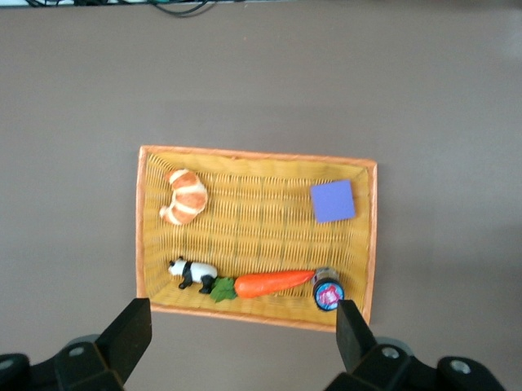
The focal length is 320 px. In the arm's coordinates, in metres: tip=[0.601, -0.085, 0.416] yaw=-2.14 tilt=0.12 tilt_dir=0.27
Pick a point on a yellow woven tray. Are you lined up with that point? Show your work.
Yellow woven tray: at (256, 227)
Going straight down, the gripper lands at: (279, 231)
Offset right in the image ≈ -0.041 m
Offset up in the image ≈ 0.007 m
Image right, in the arm's axes = (cos(yaw), sin(yaw)) = (cos(-2.14), sin(-2.14)) = (-0.539, -0.842)
Image up, in the arm's axes = (-sin(yaw), cos(yaw)) = (0.842, -0.539)
Move = offset right × image right + offset up × image up = -0.041 × (-0.539, -0.842) + 0.007 × (0.842, -0.539) = (0.028, 0.031) m
Target = tip + move = (0.601, -0.085) + (0.028, 0.031) = (0.629, -0.054) m
Distance to move = √(0.028² + 0.031²) = 0.042 m
Lined up (within 0.02 m)? 0.042 ≥ 0.02, so no
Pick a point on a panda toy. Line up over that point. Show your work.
Panda toy: at (194, 272)
Going straight down, the gripper lands at: (279, 231)
Offset right in the image ≈ -0.151 m
Offset up in the image ≈ -0.068 m
Image right, in the arm's axes = (cos(yaw), sin(yaw)) = (cos(-2.14), sin(-2.14)) = (-0.539, -0.842)
Image up, in the arm's axes = (-sin(yaw), cos(yaw)) = (0.842, -0.539)
Move = offset right × image right + offset up × image up = -0.151 × (-0.539, -0.842) + (-0.068) × (0.842, -0.539) = (0.024, 0.164) m
Target = tip + move = (0.601, -0.085) + (0.024, 0.164) = (0.625, 0.079) m
Distance to move = √(0.024² + 0.164²) = 0.166 m
Lined up to begin with (within 0.02 m)? 0.166 ≥ 0.02, so no
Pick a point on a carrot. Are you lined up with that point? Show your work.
Carrot: at (249, 285)
Going straight down, the gripper lands at: (279, 231)
Offset right in the image ≈ -0.053 m
Offset up in the image ≈ -0.091 m
Image right, in the arm's axes = (cos(yaw), sin(yaw)) = (cos(-2.14), sin(-2.14)) = (-0.539, -0.842)
Image up, in the arm's axes = (-sin(yaw), cos(yaw)) = (0.842, -0.539)
Move = offset right × image right + offset up × image up = -0.053 × (-0.539, -0.842) + (-0.091) × (0.842, -0.539) = (-0.048, 0.094) m
Target = tip + move = (0.601, -0.085) + (-0.048, 0.094) = (0.553, 0.009) m
Distance to move = √((-0.048)² + 0.094²) = 0.106 m
Lined up (within 0.02 m)? 0.106 ≥ 0.02, so no
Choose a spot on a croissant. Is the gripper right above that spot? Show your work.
Croissant: at (189, 191)
Going straight down, the gripper lands at: (279, 231)
Offset right in the image ≈ -0.149 m
Offset up in the image ≈ 0.075 m
Image right, in the arm's axes = (cos(yaw), sin(yaw)) = (cos(-2.14), sin(-2.14)) = (-0.539, -0.842)
Image up, in the arm's axes = (-sin(yaw), cos(yaw)) = (0.842, -0.539)
Move = offset right × image right + offset up × image up = -0.149 × (-0.539, -0.842) + 0.075 × (0.842, -0.539) = (0.143, 0.085) m
Target = tip + move = (0.601, -0.085) + (0.143, 0.085) = (0.744, 0.000) m
Distance to move = √(0.143² + 0.085²) = 0.166 m
Lined up (within 0.02 m)? 0.166 ≥ 0.02, so no
